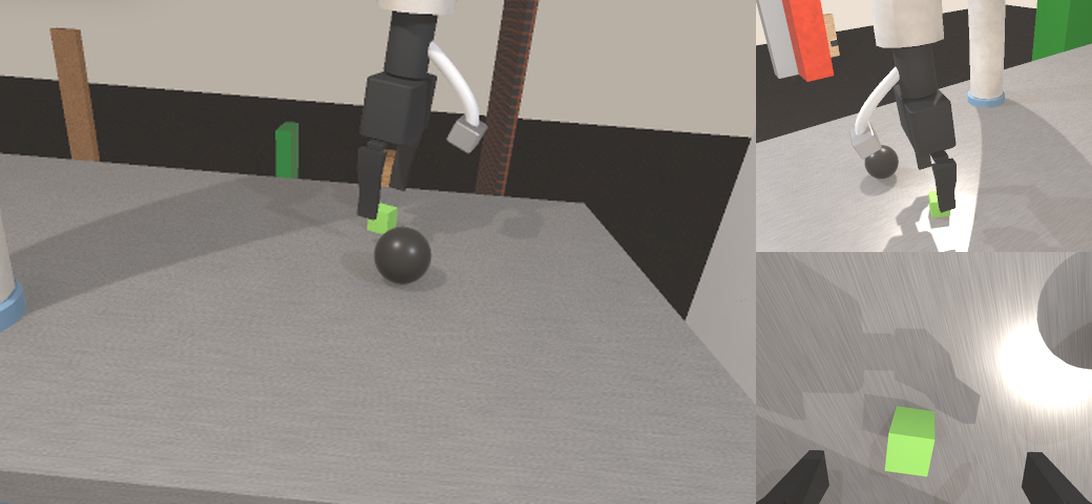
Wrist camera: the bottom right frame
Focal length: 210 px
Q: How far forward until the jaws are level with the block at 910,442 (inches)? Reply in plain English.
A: The gripper's remaining advance to be level with the block at 910,442 is 0.4 inches.
